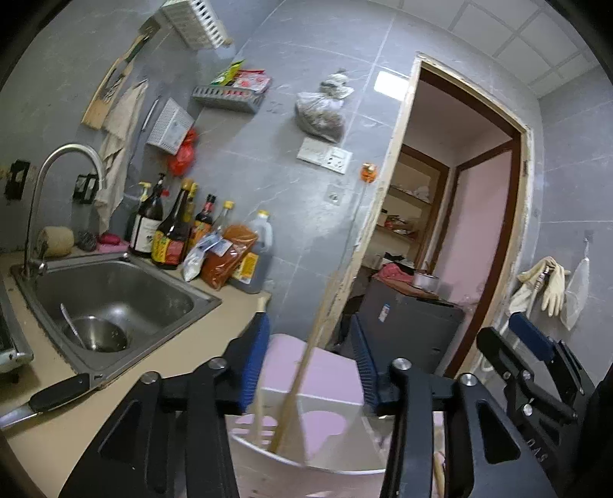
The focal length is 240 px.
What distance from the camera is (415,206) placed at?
209.3 centimetres

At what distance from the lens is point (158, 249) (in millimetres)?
573

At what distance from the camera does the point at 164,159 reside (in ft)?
2.20

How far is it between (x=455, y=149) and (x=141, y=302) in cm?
265.0

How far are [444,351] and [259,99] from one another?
162.5 cm

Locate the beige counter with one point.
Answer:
(76, 432)

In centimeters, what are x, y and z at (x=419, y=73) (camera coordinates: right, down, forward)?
(50.4, -83.5, 72.2)

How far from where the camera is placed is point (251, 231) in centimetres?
69.8

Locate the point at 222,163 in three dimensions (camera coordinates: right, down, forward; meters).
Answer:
(-0.308, -0.343, 0.764)

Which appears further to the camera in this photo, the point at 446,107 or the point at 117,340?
the point at 446,107

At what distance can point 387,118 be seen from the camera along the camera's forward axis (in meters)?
0.73

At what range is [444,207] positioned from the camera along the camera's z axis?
1877 millimetres

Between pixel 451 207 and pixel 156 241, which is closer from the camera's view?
pixel 156 241

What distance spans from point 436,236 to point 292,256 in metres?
1.66

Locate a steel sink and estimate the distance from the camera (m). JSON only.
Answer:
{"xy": [111, 302], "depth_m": 0.464}

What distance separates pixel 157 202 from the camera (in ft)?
1.96

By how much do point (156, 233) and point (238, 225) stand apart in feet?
0.88

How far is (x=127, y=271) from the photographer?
1.674 feet

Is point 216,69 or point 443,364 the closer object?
point 216,69

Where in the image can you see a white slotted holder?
(306, 460)
